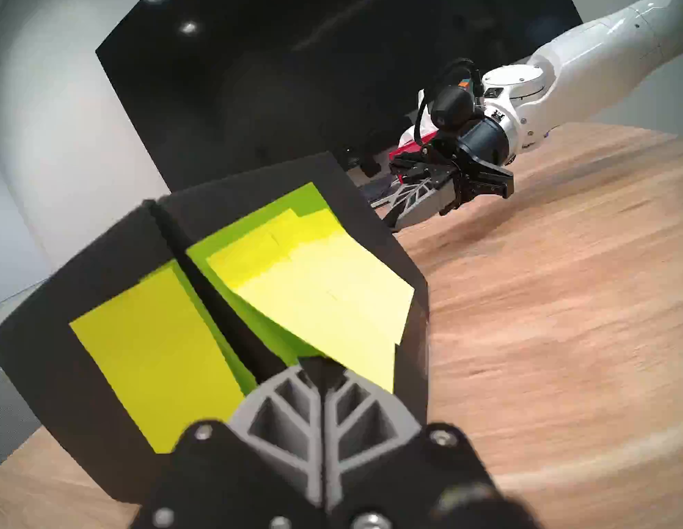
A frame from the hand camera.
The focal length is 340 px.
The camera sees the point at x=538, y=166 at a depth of 54.8 cm.
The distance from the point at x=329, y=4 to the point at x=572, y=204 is 107.5 cm.
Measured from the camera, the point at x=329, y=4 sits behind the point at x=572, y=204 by 67.8 cm.
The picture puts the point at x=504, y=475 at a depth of 12.5 cm.
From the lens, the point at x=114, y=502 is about 21.1 cm away.
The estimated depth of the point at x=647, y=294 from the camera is 17.1 cm.
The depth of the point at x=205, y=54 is 116.1 cm.
